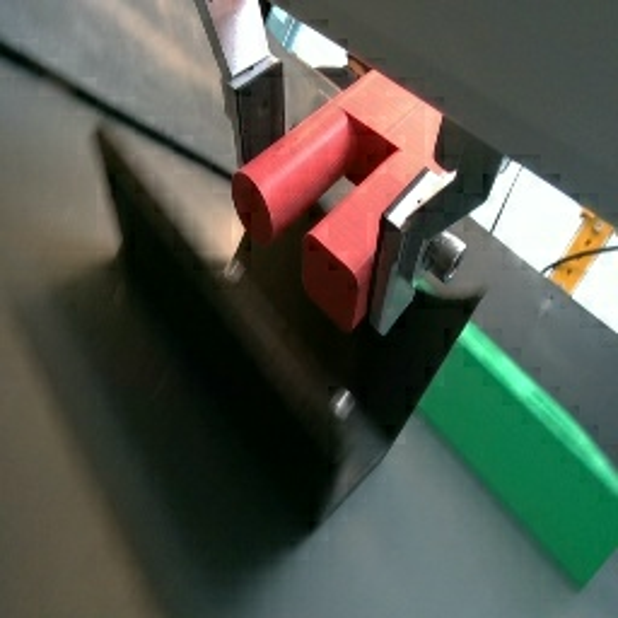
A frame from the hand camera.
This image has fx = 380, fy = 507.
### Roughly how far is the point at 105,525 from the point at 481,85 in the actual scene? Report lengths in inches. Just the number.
3.8

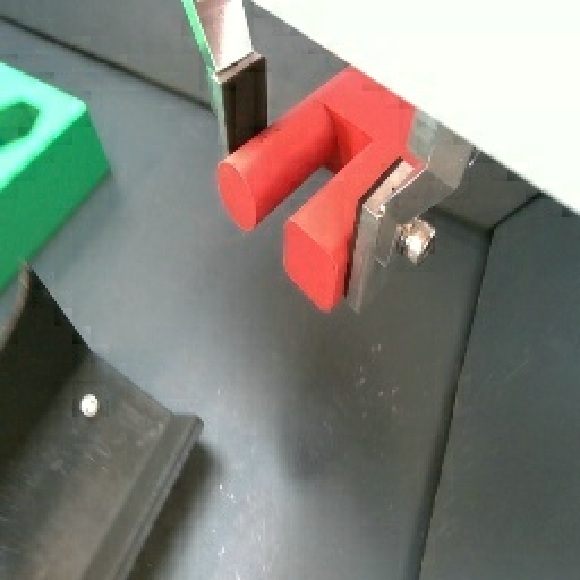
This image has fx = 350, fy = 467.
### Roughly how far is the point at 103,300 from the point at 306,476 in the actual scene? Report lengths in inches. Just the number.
6.9

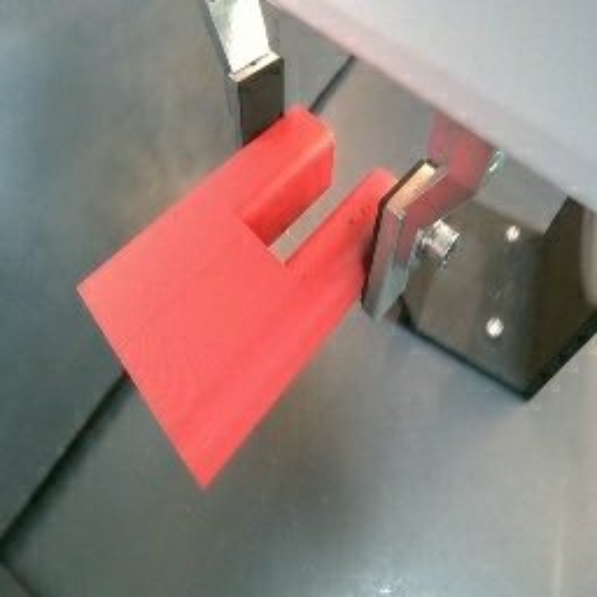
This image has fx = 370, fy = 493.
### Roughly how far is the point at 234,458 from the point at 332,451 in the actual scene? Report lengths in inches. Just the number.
2.2

